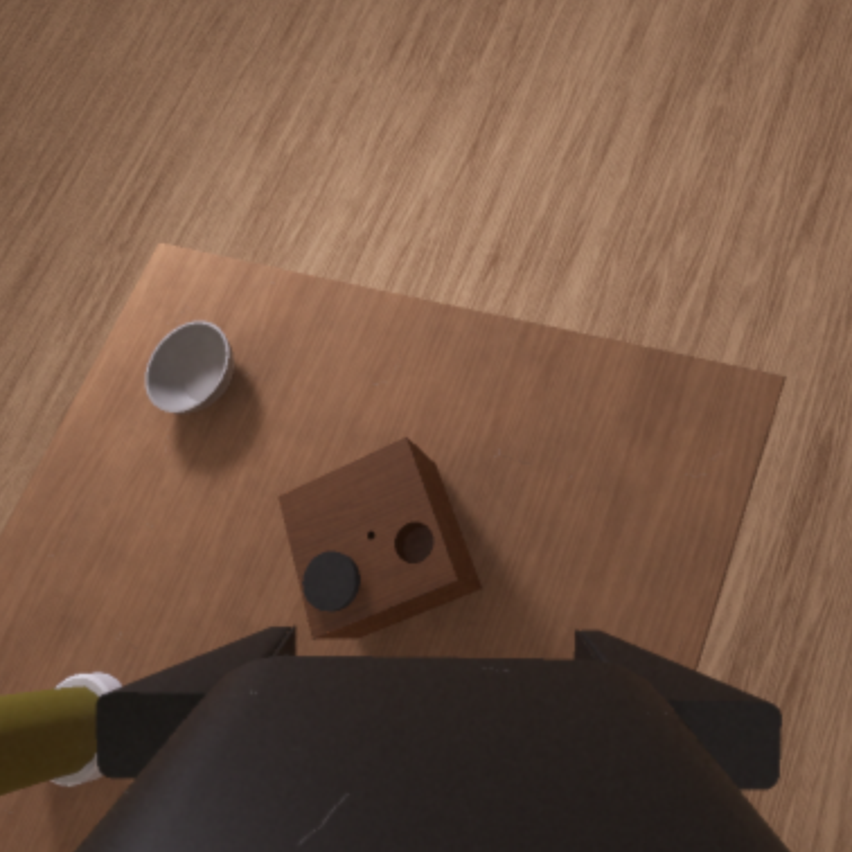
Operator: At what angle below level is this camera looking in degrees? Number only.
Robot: 63
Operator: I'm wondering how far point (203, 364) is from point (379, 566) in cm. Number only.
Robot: 33.7
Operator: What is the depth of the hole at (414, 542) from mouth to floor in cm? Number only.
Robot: 1.9
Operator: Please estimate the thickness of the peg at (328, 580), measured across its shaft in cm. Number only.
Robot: 4.1
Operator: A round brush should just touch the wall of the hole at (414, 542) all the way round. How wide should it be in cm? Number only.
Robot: 2.9
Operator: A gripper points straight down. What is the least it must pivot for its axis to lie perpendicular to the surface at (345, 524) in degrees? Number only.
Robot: 0
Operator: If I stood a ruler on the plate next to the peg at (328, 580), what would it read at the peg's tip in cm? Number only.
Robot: 0.8
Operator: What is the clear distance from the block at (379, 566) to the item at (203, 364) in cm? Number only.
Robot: 16.1
